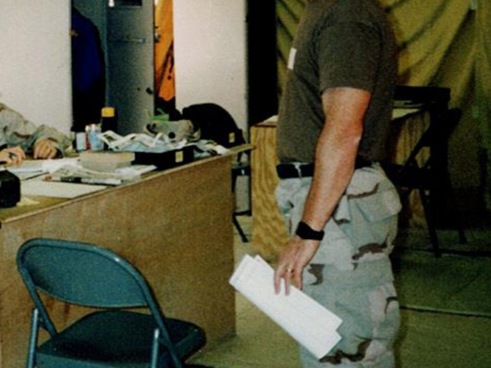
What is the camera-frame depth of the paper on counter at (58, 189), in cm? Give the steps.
Edge pixels: (20, 186), (107, 188)
True size parallel to the image plane ≈ 32.5 cm
Apparent size = √((107 - 20)² + (188 - 186)²) = 87 px
Focal length ≈ 930 px
Depth = focal length × true size / apparent size = 930 × 32.5 / 87 = 347.4 cm
